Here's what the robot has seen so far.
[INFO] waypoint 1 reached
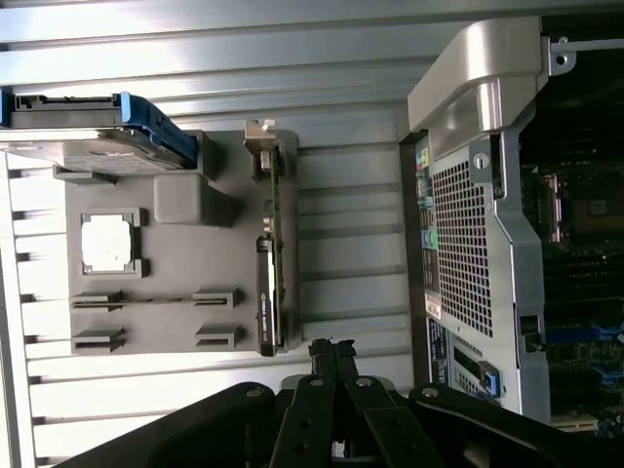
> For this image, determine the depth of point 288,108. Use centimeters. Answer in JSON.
{"estimate_cm": 37}
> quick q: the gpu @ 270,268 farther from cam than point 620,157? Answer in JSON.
{"estimate": false}
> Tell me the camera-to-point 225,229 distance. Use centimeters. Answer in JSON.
{"estimate_cm": 36}
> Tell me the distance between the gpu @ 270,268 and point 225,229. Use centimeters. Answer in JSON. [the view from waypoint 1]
{"estimate_cm": 10}
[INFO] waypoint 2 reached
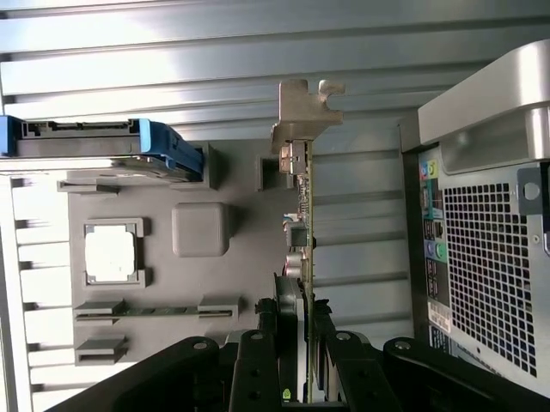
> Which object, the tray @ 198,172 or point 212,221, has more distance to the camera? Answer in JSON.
{"estimate": "tray @ 198,172"}
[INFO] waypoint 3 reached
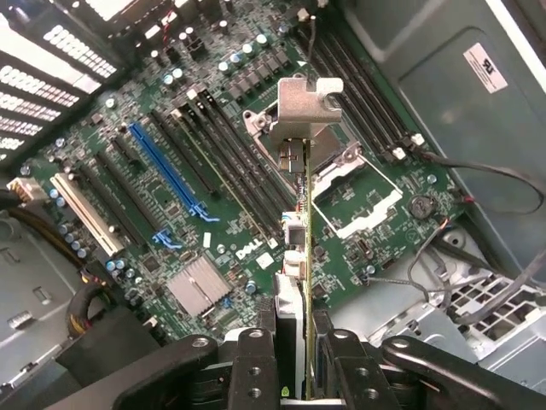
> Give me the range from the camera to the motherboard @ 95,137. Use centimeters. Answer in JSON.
{"estimate_cm": 30}
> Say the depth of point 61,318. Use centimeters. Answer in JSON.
{"estimate_cm": 26}
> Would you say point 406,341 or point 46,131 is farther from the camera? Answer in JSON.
{"estimate": "point 46,131"}
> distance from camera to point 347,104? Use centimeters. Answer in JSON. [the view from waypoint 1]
{"estimate_cm": 37}
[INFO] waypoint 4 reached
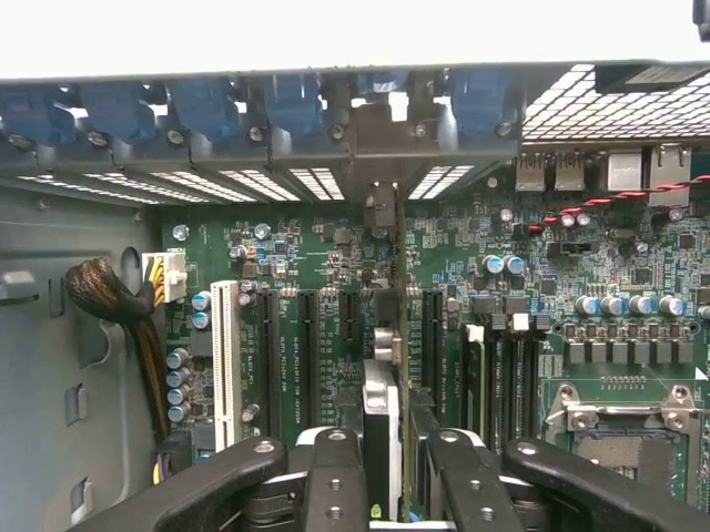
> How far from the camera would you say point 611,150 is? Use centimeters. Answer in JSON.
{"estimate_cm": 18}
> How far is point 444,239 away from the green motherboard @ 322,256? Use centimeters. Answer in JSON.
{"estimate_cm": 6}
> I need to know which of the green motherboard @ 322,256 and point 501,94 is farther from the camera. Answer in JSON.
{"estimate": "green motherboard @ 322,256"}
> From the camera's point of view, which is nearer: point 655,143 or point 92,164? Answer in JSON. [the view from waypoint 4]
{"estimate": "point 92,164"}
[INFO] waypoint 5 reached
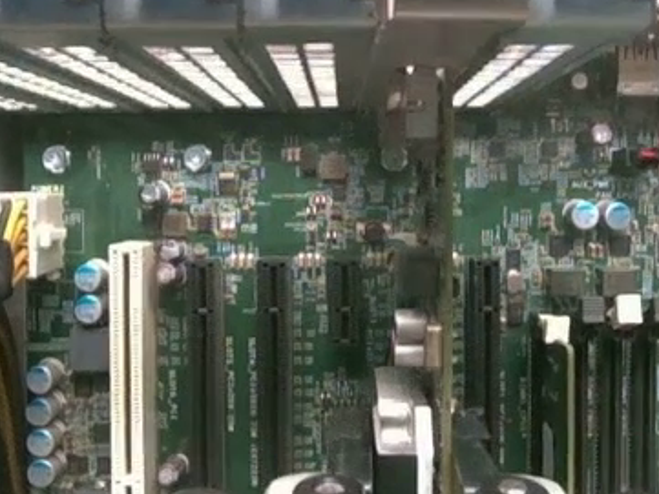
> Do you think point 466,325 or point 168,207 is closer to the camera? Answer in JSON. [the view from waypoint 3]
{"estimate": "point 466,325"}
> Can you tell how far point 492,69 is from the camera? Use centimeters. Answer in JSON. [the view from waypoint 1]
{"estimate_cm": 20}
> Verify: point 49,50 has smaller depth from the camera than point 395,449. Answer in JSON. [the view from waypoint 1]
{"estimate": false}
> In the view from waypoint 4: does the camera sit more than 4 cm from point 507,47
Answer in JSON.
{"estimate": true}
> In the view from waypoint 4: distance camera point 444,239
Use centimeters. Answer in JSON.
{"estimate_cm": 22}
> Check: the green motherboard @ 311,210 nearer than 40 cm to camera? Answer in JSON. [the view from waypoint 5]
{"estimate": true}
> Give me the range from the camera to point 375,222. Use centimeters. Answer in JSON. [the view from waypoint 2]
{"estimate_cm": 33}
